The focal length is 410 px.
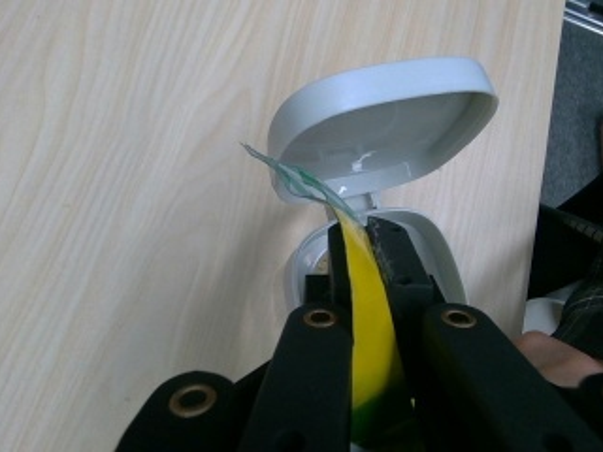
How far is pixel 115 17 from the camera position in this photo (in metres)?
0.301

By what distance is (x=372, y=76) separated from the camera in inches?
4.22

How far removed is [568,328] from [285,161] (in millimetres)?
238

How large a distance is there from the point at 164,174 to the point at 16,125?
0.100m

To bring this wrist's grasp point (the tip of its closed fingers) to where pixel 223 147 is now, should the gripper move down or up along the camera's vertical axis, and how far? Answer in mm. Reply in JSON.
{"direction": "up", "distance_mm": 62}

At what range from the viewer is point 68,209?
0.884ft

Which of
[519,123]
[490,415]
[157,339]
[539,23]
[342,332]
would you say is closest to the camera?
[490,415]

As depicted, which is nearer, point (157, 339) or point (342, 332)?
point (342, 332)

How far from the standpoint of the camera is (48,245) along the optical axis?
0.865ft

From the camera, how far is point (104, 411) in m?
0.246

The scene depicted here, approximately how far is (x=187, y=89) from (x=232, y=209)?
94mm

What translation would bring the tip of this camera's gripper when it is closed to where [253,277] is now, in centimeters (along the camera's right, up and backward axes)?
(-4.8, -2.6, -15.8)

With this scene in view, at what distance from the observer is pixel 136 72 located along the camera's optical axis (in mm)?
294

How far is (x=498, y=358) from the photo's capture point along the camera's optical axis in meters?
0.059

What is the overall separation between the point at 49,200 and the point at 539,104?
0.371 m

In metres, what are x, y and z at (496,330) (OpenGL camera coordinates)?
(0.033, -0.018, -0.066)

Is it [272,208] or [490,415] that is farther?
[272,208]

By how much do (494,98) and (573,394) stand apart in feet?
0.295

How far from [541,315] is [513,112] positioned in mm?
163

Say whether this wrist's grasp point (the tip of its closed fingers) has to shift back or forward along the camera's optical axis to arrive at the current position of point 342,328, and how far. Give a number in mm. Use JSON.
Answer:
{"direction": "back", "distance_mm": 42}

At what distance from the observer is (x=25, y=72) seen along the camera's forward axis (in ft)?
0.939

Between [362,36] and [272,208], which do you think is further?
[362,36]

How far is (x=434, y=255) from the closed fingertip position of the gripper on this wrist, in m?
0.084

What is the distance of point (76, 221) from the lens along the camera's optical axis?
26.8 centimetres

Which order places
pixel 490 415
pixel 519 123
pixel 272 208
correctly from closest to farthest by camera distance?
pixel 490 415 < pixel 272 208 < pixel 519 123

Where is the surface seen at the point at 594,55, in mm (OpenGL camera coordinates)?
(883, 515, -1168)

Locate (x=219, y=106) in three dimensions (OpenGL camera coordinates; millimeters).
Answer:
(-58, 85, -295)
